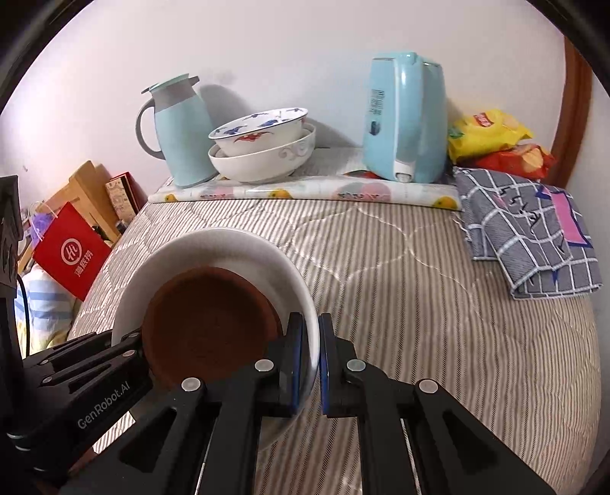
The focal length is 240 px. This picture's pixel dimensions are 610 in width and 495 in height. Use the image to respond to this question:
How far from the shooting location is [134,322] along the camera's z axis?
11.4 cm

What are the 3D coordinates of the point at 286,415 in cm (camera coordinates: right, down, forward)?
(-0.8, 5.1, 6.4)

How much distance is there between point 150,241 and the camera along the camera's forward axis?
1.188 feet

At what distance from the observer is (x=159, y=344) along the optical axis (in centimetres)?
9.8

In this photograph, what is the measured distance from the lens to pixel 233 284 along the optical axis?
11.6 centimetres

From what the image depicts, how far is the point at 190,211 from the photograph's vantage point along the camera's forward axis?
0.392m

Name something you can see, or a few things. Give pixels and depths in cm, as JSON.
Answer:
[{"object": "kettle", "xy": [404, 118], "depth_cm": 21.6}, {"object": "thermos", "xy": [183, 133], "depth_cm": 36.0}]

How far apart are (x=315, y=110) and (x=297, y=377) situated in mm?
484

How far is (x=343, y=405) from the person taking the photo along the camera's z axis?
64mm

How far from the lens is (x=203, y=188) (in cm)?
39.0

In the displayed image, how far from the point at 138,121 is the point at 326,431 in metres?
0.571

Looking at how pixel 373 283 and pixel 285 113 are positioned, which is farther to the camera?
pixel 285 113

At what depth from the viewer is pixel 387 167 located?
32.6cm

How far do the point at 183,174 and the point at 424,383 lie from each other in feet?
1.699

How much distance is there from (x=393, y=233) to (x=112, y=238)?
102.5 centimetres

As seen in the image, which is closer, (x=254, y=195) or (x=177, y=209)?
(x=254, y=195)

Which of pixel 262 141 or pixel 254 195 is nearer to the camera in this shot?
pixel 262 141

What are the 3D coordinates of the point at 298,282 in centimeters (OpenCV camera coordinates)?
(-0.5, 1.0, 10.3)
